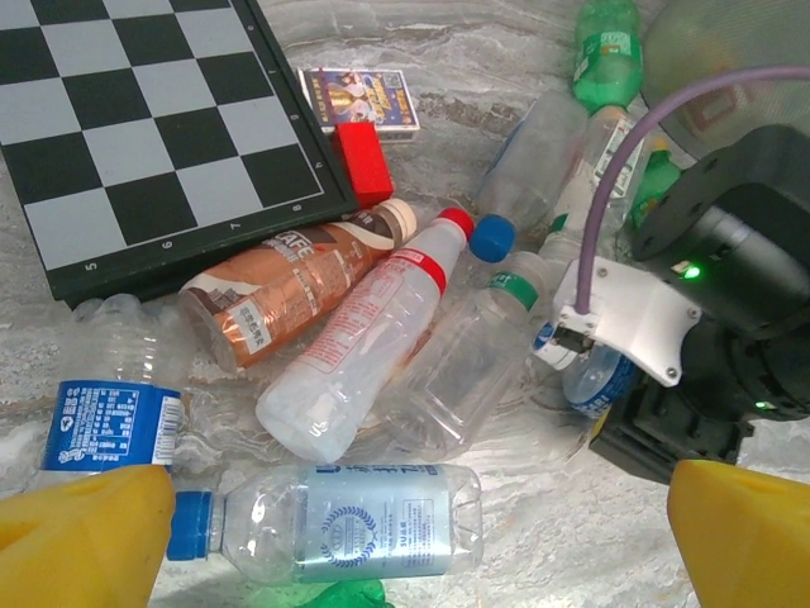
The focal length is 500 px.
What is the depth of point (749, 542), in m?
0.07
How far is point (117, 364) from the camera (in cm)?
23.9
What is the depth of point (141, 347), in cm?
24.6
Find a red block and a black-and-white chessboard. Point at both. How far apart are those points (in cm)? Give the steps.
Red block: pixel (356, 139), depth ≈ 36.1 cm
Black-and-white chessboard: pixel (161, 139), depth ≈ 30.2 cm
Difference across the image ≈ 11.5 cm
Depth difference = 36.1 - 30.2 = 5.9 cm
Straight-line distance = √(difference across the image² + depth difference²) = √(11.5² + 5.9²) = 12.9 cm
